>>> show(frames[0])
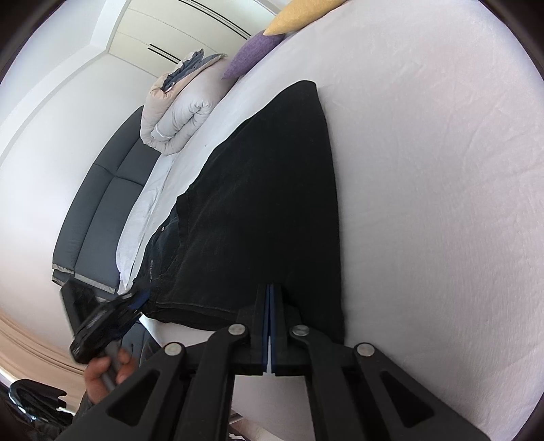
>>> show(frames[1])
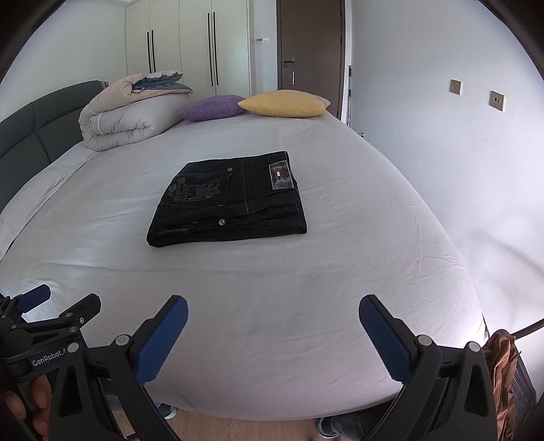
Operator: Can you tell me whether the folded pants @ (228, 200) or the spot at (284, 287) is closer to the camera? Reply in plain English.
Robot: The spot at (284, 287), by the look of it.
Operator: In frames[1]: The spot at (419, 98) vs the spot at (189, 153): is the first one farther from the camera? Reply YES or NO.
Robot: YES
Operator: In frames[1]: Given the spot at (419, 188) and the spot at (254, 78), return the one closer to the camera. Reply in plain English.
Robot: Should be the spot at (419, 188).
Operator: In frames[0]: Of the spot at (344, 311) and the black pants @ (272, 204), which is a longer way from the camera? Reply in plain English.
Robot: the black pants @ (272, 204)
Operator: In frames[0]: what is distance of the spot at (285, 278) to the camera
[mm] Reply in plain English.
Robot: Depth: 127 mm.
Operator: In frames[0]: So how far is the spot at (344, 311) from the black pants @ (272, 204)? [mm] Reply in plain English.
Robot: 96 mm or so.
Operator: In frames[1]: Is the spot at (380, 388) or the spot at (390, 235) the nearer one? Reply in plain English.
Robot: The closer one is the spot at (380, 388).
